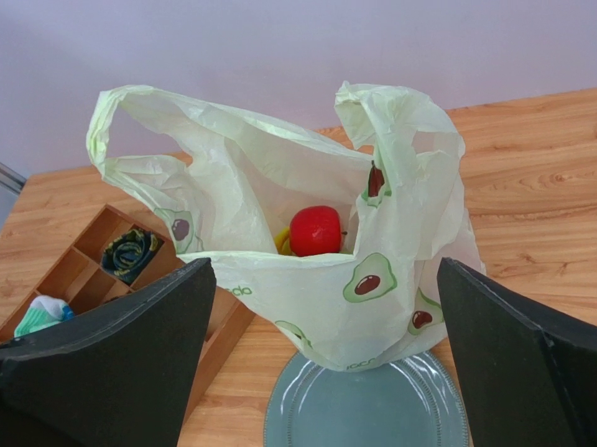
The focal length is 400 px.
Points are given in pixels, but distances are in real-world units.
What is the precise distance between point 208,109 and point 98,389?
0.336 m

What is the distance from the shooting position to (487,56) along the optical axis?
52.8 cm

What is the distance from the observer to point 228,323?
0.517 m

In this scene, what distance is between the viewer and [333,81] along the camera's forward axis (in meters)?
0.597

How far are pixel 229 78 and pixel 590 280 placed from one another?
55.4 cm

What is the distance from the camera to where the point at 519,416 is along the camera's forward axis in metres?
0.083

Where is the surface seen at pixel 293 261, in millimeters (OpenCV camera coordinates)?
(-4, 30, 319)

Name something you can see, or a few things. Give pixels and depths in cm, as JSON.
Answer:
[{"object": "red fruit", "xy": [316, 230], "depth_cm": 51.2}, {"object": "bag", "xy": [307, 293], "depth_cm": 33.4}]

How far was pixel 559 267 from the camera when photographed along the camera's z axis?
445 millimetres

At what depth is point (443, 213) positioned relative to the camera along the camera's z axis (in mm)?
280

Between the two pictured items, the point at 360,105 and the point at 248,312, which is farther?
the point at 248,312

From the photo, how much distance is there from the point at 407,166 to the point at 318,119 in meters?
0.483

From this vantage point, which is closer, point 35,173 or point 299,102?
point 299,102

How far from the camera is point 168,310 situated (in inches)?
4.33

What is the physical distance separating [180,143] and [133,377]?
1.148 feet

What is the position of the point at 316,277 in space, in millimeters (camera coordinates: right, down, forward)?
(15, 42, 316)

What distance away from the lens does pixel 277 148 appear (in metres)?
0.419

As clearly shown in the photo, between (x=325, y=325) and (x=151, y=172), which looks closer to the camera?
(x=325, y=325)
